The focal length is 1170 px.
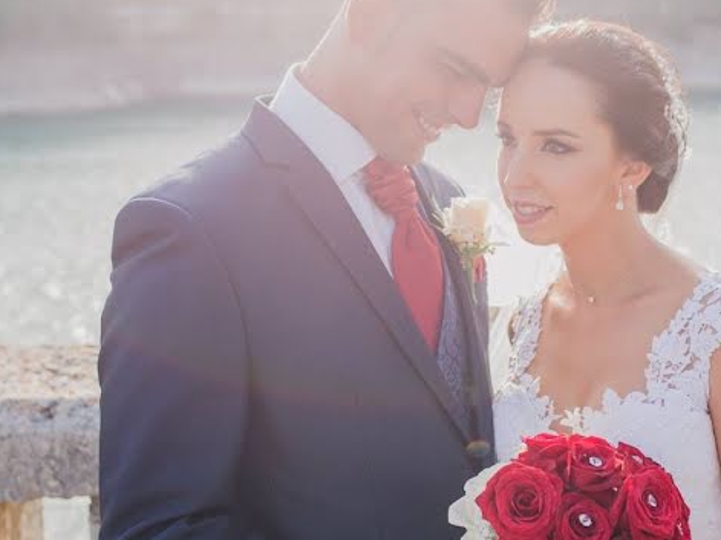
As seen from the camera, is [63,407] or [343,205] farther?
[63,407]

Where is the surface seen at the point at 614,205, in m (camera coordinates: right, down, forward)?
(0.46, -0.12, 2.08)

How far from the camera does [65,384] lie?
2.40 metres

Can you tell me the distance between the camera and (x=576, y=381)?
2.02m

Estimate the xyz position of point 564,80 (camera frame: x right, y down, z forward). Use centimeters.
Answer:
(35, -33, 199)

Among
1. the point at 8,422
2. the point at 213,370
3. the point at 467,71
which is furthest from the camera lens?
the point at 8,422

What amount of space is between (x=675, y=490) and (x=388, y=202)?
2.08 ft

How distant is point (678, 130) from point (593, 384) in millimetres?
529

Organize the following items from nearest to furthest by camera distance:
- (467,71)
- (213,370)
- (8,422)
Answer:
1. (213,370)
2. (467,71)
3. (8,422)

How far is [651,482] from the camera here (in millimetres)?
1530

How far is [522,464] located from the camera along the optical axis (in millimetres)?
1543

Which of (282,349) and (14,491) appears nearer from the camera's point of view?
(282,349)

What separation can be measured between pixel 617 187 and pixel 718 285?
264 millimetres

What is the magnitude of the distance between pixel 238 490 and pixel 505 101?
0.82m

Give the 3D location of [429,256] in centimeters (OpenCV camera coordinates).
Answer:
(11, -2, 191)

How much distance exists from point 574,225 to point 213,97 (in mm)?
49338

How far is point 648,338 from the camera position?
1.95 meters

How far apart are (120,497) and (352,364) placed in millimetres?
367

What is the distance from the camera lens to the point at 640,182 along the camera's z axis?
2.13 m

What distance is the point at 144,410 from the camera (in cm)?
158

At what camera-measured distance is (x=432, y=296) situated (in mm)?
1881

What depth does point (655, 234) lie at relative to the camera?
229 centimetres

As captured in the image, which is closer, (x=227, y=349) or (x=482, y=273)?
(x=227, y=349)
